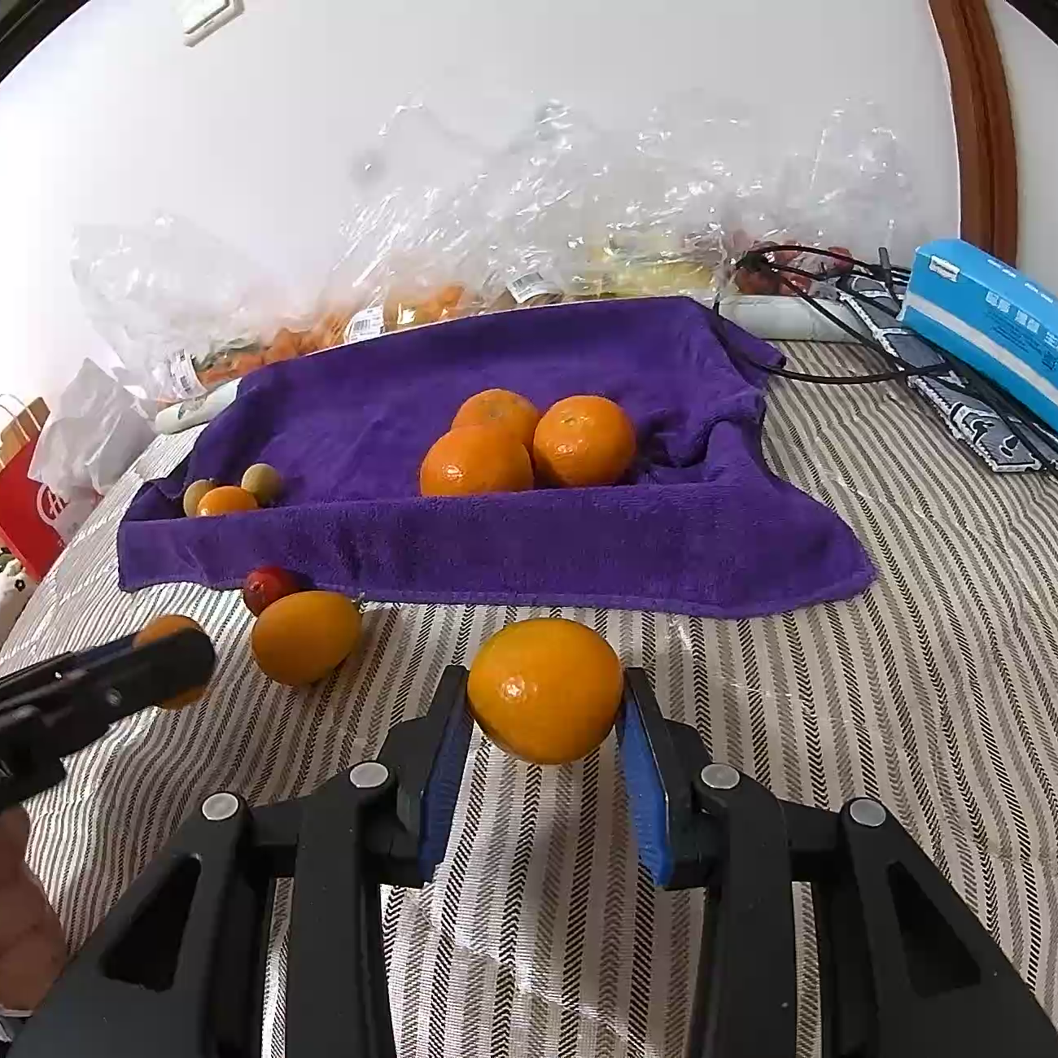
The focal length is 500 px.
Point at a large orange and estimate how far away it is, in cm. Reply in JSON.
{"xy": [469, 461], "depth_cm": 17.5}
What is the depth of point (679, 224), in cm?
29.8
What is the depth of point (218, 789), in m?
0.137
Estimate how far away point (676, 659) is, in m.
0.149
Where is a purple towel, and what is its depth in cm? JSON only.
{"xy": [704, 531], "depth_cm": 14.5}
